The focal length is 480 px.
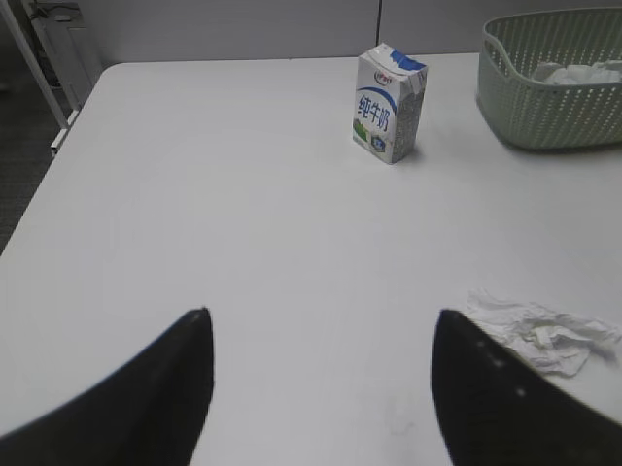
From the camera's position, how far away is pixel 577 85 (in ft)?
1.497

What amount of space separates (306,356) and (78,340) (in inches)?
7.17

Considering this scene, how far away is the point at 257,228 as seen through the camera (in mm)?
460

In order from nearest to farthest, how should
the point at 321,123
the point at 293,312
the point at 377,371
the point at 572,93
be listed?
the point at 377,371 < the point at 293,312 < the point at 572,93 < the point at 321,123

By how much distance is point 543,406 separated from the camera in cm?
7.6

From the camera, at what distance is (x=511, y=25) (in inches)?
22.13

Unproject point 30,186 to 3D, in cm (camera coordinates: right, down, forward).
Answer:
(-88.8, -10.2, 151.1)

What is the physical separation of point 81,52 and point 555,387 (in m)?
1.259

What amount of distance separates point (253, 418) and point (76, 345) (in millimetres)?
156

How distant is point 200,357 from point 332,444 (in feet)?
0.830

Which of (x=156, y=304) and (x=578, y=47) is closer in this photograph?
(x=156, y=304)

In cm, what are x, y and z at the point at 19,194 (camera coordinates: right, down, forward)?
(-90.7, -7.6, 148.7)

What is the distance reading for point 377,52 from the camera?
478 mm

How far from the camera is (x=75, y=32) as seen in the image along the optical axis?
1078 millimetres

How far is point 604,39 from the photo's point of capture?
579 millimetres

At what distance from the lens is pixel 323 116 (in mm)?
582

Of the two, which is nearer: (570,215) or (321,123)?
(570,215)
